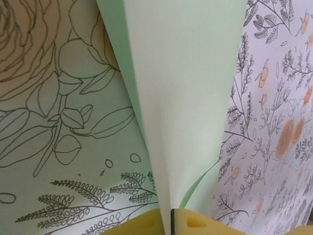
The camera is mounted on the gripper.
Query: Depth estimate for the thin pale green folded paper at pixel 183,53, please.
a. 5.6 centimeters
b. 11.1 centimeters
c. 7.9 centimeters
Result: b
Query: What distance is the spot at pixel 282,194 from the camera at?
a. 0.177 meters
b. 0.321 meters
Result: b
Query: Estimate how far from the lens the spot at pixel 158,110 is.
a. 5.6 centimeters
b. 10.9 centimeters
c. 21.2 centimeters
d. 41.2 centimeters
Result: b
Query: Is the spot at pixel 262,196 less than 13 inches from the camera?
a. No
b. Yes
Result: b
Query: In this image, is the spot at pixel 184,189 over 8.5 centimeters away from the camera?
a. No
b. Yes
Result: b
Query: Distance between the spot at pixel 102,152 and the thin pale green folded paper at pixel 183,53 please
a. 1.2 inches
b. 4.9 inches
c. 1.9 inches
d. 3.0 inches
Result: c
